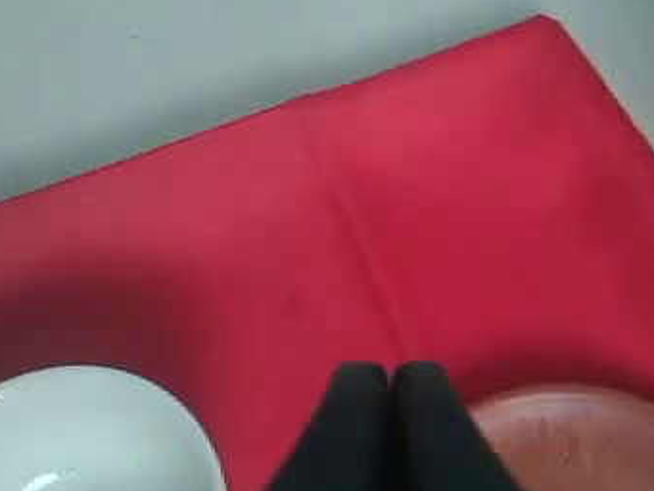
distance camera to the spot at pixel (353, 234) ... 42.8 centimeters
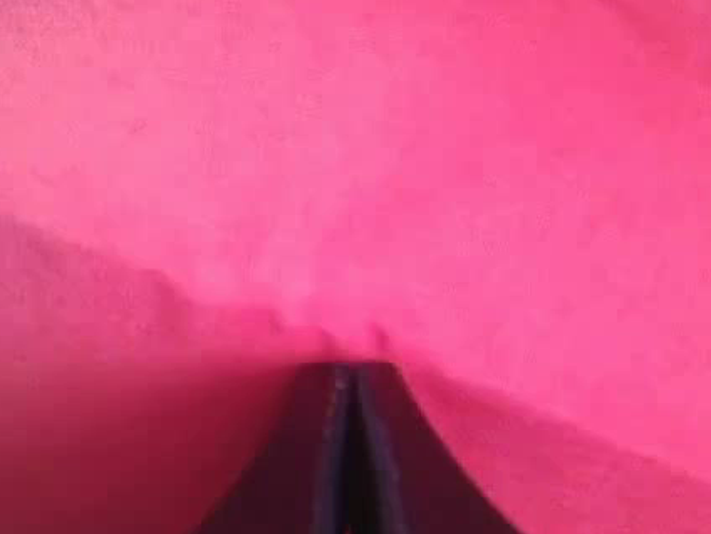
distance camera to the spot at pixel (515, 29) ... 12.0 centimeters
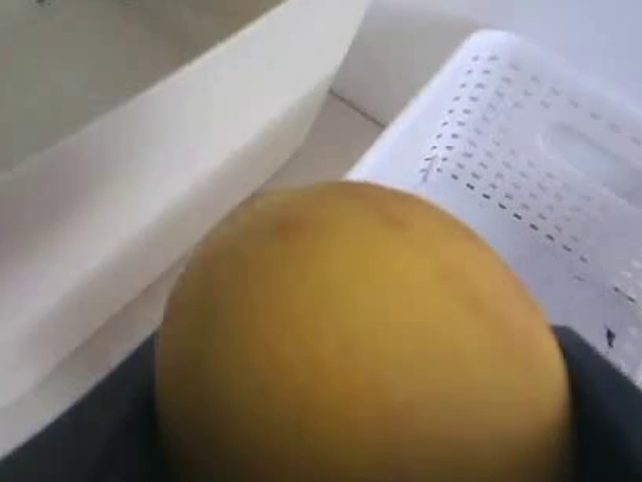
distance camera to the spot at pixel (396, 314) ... 8.6 centimeters
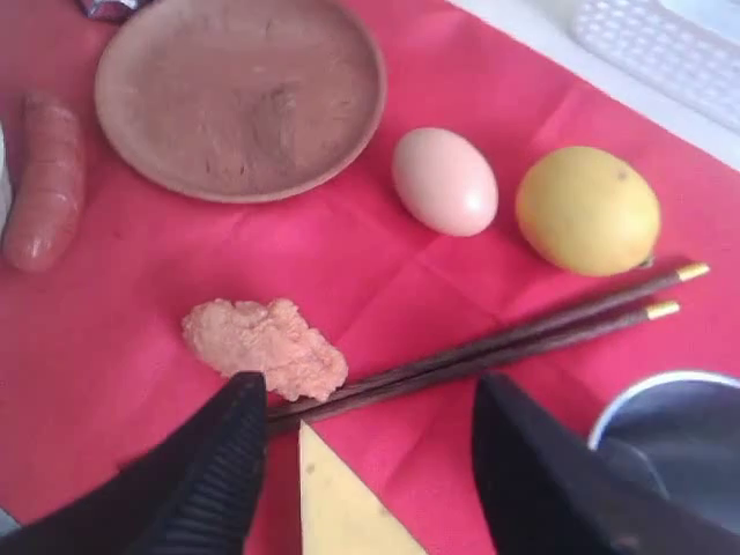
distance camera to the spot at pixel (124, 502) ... 7.0 centimeters
